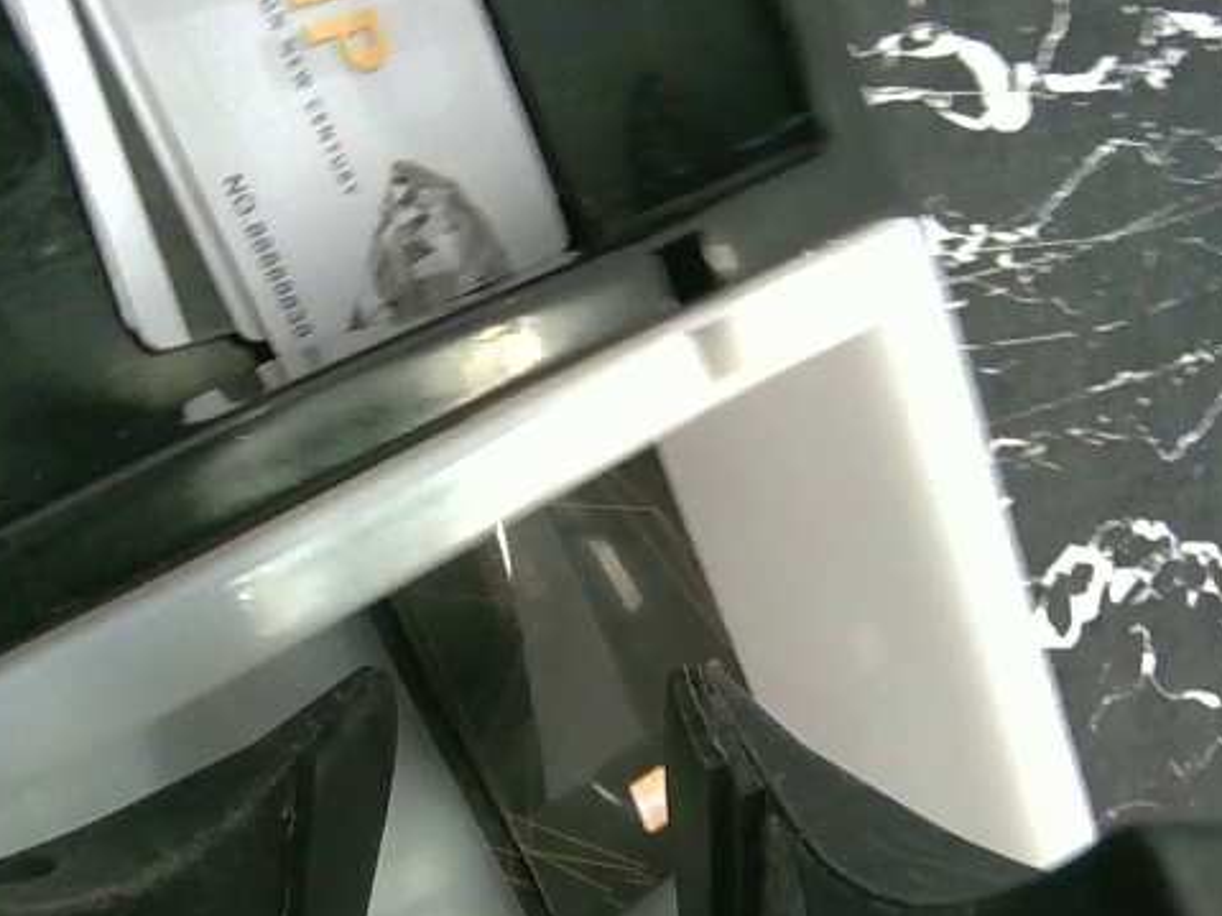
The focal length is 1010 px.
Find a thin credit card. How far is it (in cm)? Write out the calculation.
Pixel: (322, 100)
Endpoints: (165, 169), (488, 23)
Apparent span = √((488 - 165)² + (169 - 23)²) = 354 px
Physical span ≈ 5.7 cm
Distance from the camera = focal length × physical span / apparent span = 1010 × 5.7 / 354 = 16.3 cm
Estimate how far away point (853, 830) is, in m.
0.083
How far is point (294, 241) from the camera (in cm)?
15.1
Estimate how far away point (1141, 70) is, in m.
0.257
